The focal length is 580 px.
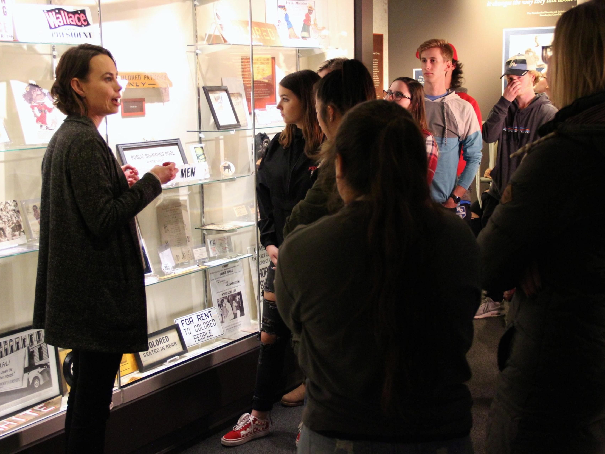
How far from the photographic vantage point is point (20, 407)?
2401mm

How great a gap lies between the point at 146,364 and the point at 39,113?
1.29 meters

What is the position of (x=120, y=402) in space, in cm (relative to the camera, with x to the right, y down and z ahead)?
(-81, 78, 256)

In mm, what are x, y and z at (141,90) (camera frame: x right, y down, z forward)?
(-821, -695, 2937)

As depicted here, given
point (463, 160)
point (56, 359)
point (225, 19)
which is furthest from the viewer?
point (463, 160)

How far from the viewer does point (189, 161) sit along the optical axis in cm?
317

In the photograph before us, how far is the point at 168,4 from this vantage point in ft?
9.93

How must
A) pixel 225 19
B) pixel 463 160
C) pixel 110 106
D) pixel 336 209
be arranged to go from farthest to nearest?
pixel 463 160 > pixel 225 19 > pixel 110 106 > pixel 336 209

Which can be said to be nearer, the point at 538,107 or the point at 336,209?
the point at 336,209

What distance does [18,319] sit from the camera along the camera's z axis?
2477 millimetres

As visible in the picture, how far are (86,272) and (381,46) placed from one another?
4.43 m

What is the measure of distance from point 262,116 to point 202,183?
0.65 m

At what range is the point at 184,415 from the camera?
2832 mm

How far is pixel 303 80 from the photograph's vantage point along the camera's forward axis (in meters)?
2.65

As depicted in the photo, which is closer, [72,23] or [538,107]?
[72,23]

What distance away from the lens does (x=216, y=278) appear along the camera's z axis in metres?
3.35

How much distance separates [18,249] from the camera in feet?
7.69

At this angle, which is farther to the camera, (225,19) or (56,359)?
(225,19)

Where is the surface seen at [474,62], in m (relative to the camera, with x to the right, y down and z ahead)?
(1.66, -1.58, 5.57)

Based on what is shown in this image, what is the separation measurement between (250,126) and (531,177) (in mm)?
2278

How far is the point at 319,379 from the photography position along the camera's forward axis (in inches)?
44.6

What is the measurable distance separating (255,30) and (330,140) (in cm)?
214

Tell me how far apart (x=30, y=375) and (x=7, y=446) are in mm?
337
